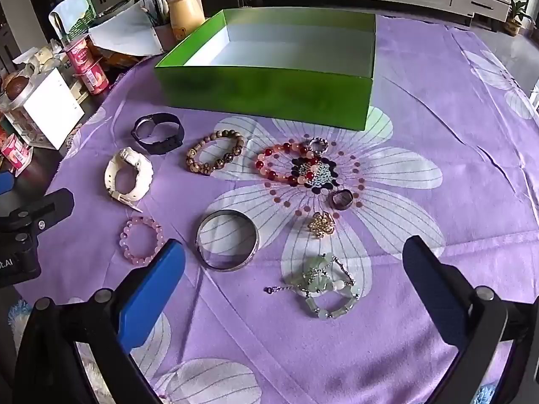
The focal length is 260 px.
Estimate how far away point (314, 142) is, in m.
0.287
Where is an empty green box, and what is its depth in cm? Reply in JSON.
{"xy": [265, 94], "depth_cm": 28.6}
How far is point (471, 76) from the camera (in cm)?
36.7
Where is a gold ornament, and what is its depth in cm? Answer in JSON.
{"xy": [321, 225], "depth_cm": 21.6}
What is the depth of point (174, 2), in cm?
37.8
